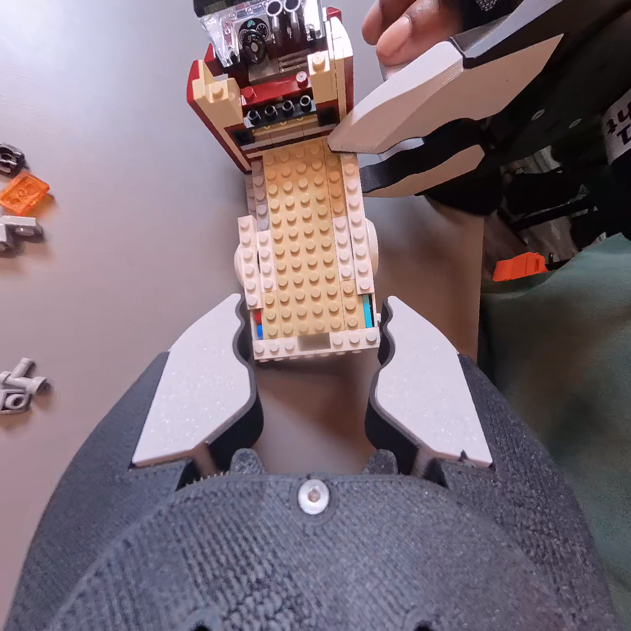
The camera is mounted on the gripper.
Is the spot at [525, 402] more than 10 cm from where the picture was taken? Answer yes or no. yes
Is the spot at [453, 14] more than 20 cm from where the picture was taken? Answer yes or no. no
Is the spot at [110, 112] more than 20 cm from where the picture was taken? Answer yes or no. no
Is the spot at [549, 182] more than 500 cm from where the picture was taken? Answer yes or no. no
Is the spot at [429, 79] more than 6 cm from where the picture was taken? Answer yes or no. yes
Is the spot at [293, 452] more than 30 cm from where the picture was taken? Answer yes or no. no
